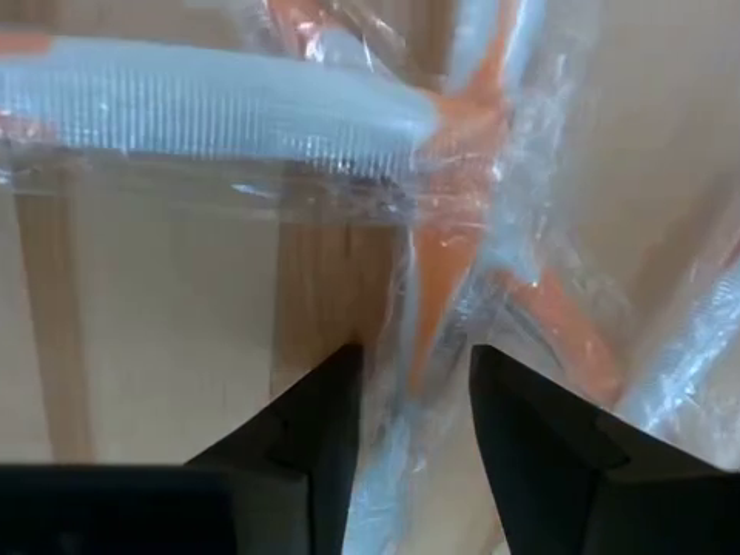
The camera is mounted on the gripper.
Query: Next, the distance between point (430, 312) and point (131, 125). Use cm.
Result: The distance is about 6.3 centimeters.
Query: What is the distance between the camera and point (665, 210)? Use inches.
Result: It's roughly 4.3 inches from the lens.
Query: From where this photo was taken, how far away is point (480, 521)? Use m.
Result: It's 0.137 meters away.
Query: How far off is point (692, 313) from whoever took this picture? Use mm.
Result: It's roughly 123 millimeters from the lens.
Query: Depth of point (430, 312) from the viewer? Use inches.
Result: I'd estimate 4.0 inches.
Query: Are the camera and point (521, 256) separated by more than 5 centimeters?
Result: yes
